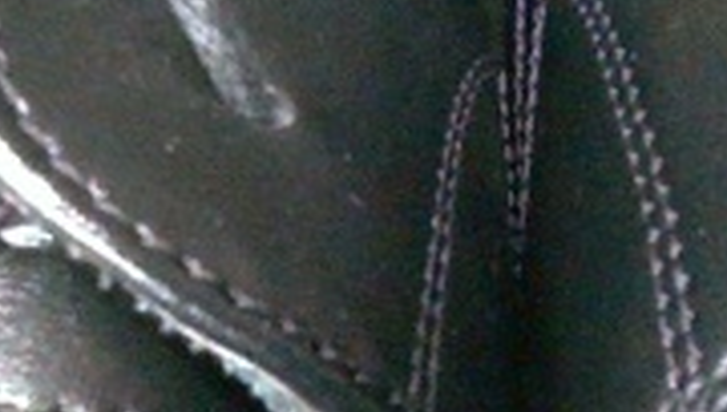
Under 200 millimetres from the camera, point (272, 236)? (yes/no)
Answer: yes
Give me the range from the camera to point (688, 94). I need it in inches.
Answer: roughly 3.0 inches
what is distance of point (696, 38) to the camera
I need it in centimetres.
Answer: roughly 7.8 centimetres
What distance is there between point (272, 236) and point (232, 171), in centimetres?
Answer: roughly 0.6 centimetres
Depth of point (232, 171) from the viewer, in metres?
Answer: roughly 0.070 metres
